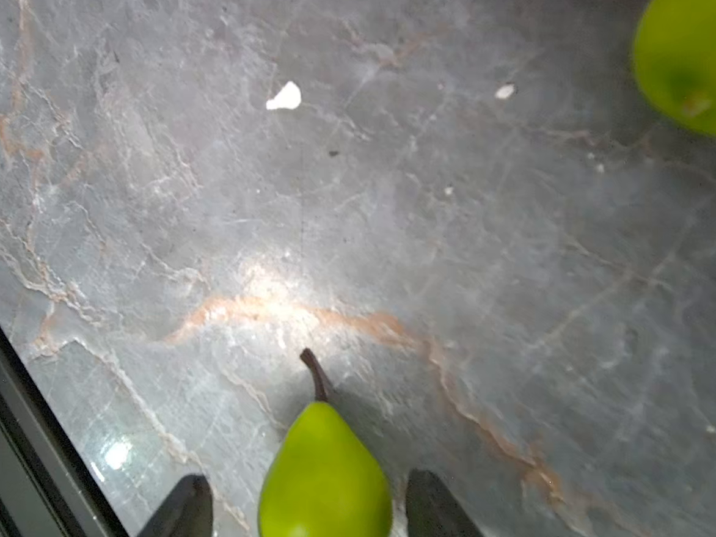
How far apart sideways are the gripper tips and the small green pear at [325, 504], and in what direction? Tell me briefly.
5 mm right or so.
